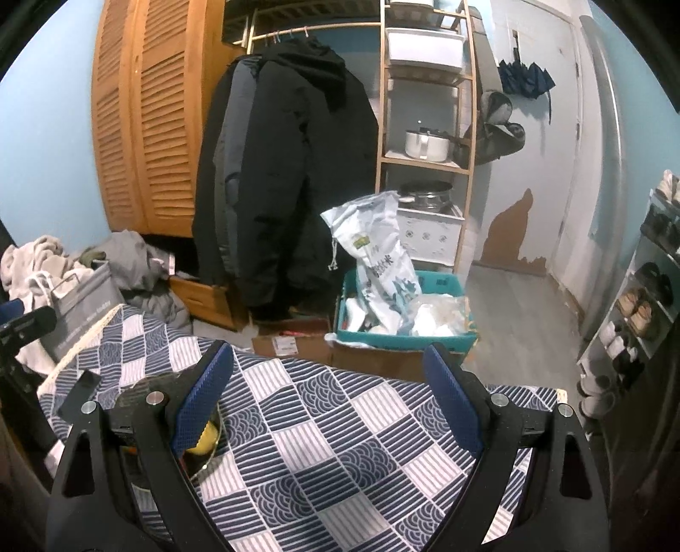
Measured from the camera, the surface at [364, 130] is 76.5 centimetres away.
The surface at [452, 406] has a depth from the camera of 7.8 centimetres.
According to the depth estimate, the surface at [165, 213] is 83.3 centimetres from the camera.
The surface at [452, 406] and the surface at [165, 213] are 104.3 centimetres apart.
